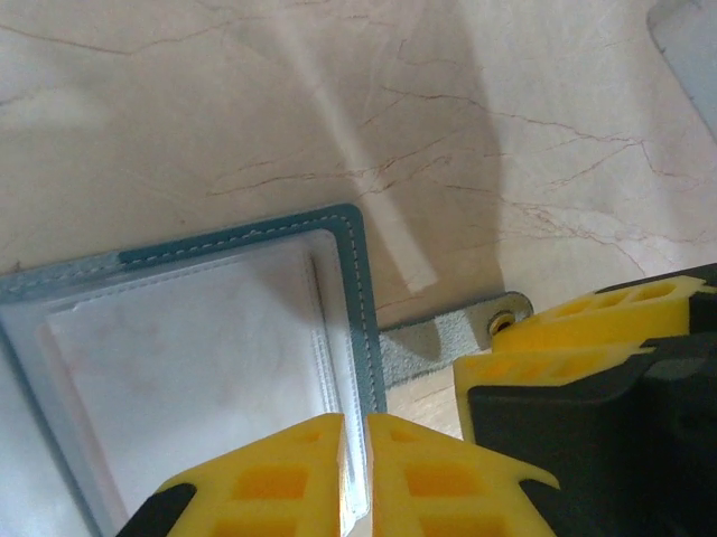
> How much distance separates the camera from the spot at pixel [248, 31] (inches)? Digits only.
3.7
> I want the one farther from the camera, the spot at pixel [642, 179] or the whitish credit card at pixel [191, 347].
spot at pixel [642, 179]
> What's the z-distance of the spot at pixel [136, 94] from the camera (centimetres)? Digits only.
9.0
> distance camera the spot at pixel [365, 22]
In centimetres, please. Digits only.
10.4
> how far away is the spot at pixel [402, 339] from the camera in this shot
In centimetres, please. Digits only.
13.7
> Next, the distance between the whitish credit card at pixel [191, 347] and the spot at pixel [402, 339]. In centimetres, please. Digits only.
6.3
